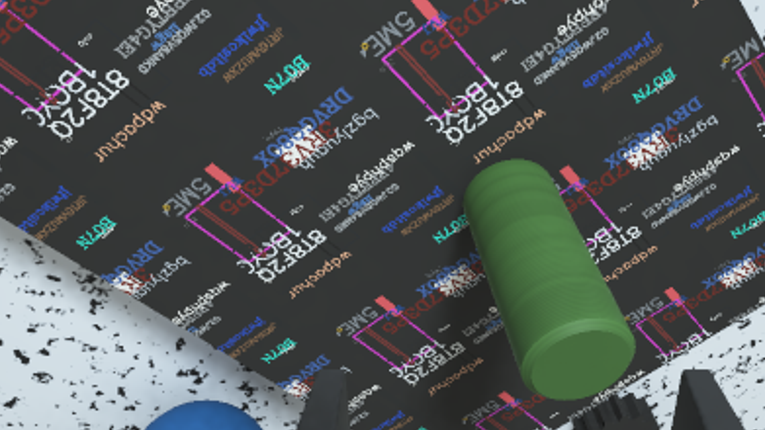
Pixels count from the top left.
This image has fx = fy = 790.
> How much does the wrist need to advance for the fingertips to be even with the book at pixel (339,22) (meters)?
0.052
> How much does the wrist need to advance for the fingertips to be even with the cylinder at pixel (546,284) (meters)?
0.024
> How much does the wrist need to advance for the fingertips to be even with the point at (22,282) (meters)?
0.069
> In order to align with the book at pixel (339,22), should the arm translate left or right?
left
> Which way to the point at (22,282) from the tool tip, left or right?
left
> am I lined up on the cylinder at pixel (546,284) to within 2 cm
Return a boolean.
True
